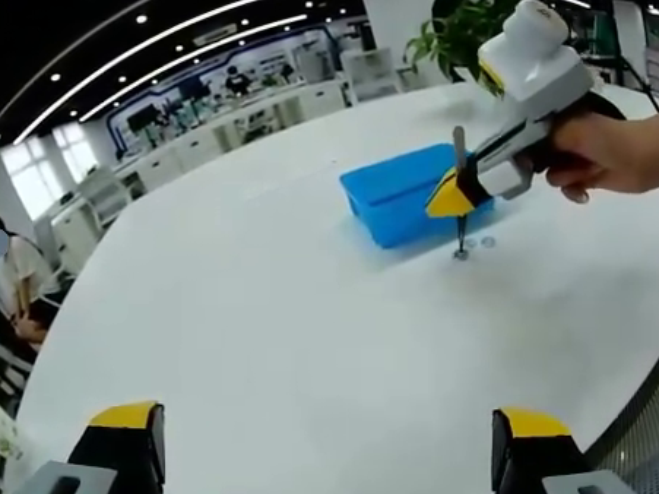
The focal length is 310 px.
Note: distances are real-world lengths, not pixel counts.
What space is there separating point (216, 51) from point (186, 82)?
0.765 metres

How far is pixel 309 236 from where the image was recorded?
0.397m

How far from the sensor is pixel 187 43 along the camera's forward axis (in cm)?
417.2

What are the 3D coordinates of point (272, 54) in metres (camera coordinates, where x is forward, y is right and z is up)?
(4.612, -1.000, 3.386)

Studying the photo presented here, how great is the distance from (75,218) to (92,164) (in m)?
3.394

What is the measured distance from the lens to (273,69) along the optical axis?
4.709 m

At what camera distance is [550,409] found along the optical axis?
0.460ft

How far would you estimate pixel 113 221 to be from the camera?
236.0cm

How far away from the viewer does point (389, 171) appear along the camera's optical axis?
0.399m

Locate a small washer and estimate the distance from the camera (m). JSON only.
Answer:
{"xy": [462, 256], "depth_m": 0.283}

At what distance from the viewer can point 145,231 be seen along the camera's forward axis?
0.642m

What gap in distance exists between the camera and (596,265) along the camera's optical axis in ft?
0.698

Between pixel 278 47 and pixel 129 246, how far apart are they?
17.480 ft

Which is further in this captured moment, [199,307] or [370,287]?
[199,307]

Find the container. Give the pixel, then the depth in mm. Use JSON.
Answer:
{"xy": [393, 193], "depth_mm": 410}

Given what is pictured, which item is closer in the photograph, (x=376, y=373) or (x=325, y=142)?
(x=376, y=373)

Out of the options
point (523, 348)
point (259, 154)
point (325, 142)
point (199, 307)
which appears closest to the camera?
point (523, 348)

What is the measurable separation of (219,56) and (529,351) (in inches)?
231.30

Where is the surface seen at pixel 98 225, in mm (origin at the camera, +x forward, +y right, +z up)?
(2320, -2175, 227)
